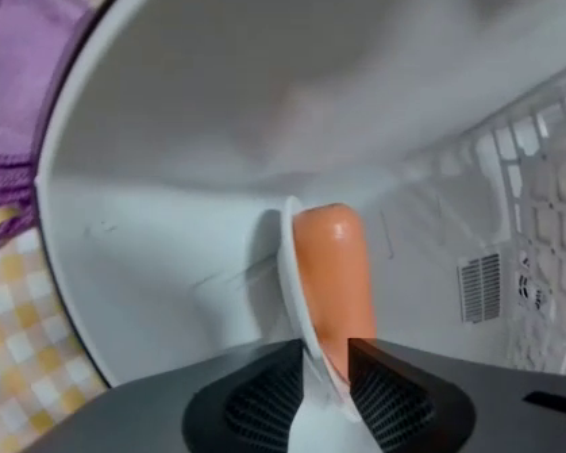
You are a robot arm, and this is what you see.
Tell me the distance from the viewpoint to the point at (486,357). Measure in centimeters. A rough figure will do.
14 cm.

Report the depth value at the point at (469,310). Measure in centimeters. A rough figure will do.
14 cm.

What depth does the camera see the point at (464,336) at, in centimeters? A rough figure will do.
15 cm.

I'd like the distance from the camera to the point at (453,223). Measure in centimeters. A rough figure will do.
15 cm.

